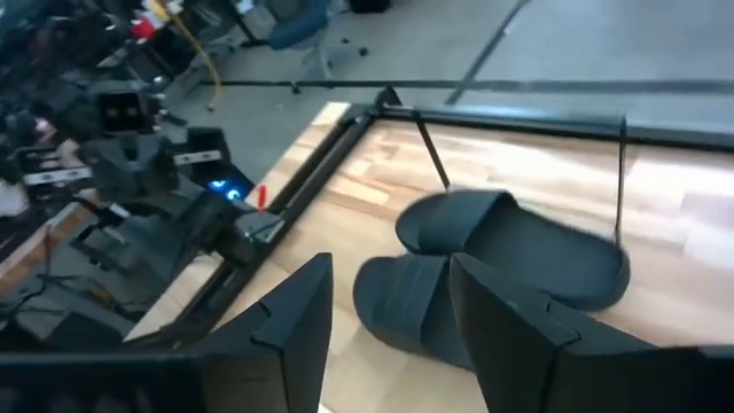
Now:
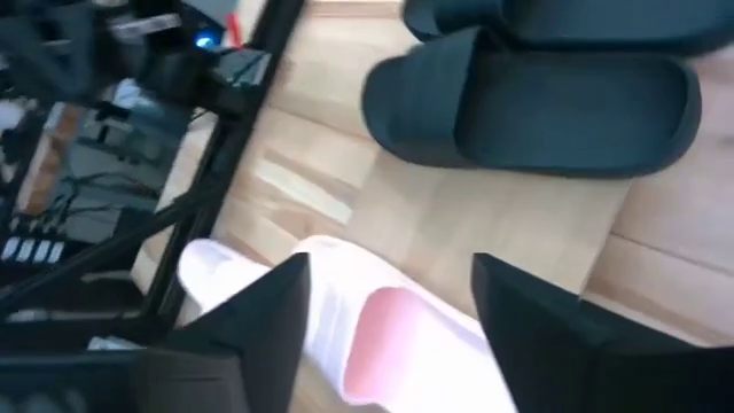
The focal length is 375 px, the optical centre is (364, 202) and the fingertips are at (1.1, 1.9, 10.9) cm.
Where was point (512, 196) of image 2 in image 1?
[459, 391]
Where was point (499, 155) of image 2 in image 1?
[452, 355]
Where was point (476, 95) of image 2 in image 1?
[440, 309]
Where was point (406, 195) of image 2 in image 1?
[376, 371]
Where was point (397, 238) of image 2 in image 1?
[362, 409]
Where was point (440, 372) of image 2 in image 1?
out of view
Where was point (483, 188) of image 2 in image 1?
[438, 378]
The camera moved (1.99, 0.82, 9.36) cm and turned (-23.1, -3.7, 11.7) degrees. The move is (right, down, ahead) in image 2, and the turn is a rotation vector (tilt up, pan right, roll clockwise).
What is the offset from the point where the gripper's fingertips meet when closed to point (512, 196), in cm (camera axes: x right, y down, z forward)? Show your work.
Match in image 1: (459, 391)
Lens distortion: small
With the camera's turn undone = (459, 391) rotated by (23.1, 3.7, -11.7) degrees = (494, 206)
Disparity in x = 494 − 512 = -18 px
Pixels from centre = 494 − 364 = 130 px
Depth = (focal length × move right − pixels from centre × move ahead) / disparity = (375 × 1.99 − 130 × 9.36) / (-18) = (746.25 − 1216.8) / (-18) = -470.55 / (-18) = 26.1 cm
Right of the camera = (x − centre x) × depth / focal length = (512 − 364) × 26.1 / 375 = 10.3 cm
Down from the camera = (y − centre y) × depth / focal length = (196 − 202) × 26.1 / 375 = -0.4 cm
From the fingertips = (right, down, depth) − fingertips = (10.3, -0.4, 26.1) − (1.1, 1.9, 10.9) = (9.2, -2.3, 15.2) cm
If I closed now, would that point be between the fingertips? no
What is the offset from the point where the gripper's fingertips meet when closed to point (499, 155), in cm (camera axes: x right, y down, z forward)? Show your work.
Match in image 1: (452, 355)
Lens distortion: small, but the shift is too small to rely on once the turn is undone
Depth by eye ≈ 25.2 cm
Right of the camera = (x − centre x) × depth / focal length = (499 − 364) × 25.2 / 375 = 9.1 cm
Down from the camera = (y − centre y) × depth / focal length = (155 − 202) × 25.2 / 375 = -3.2 cm
From the fingertips = (right, down, depth) − fingertips = (9.1, -3.2, 25.2) − (1.1, 1.9, 10.9) = (8.0, -5.1, 14.3) cm
If I closed now, would that point be between the fingertips? no
